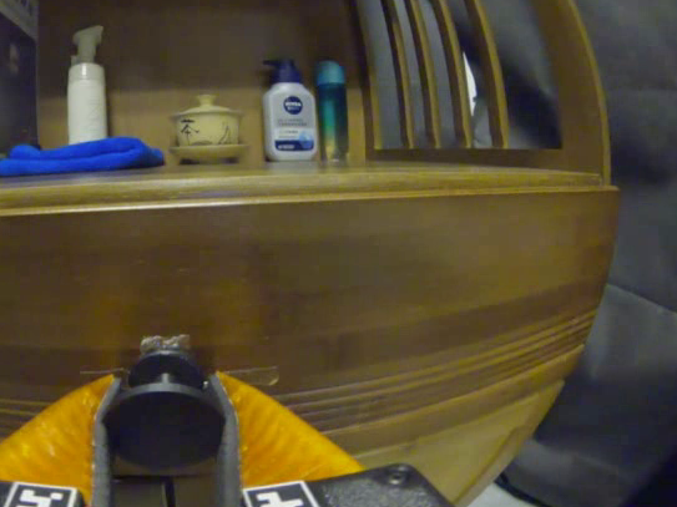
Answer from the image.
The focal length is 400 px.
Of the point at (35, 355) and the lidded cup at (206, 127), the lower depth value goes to the point at (35, 355).
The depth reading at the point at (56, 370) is 12.9 centimeters.
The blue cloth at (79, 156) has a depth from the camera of 28.1 centimeters.
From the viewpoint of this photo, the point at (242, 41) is 43.0 centimeters away.
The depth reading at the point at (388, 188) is 17.0 centimeters.
